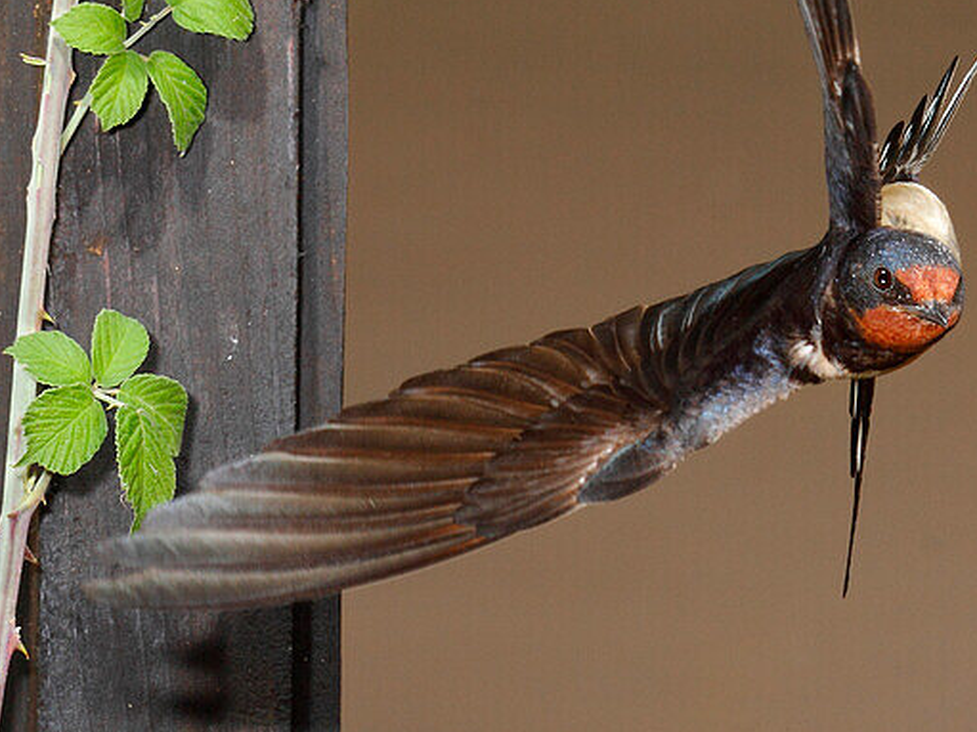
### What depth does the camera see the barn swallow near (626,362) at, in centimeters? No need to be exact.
about 56 centimetres

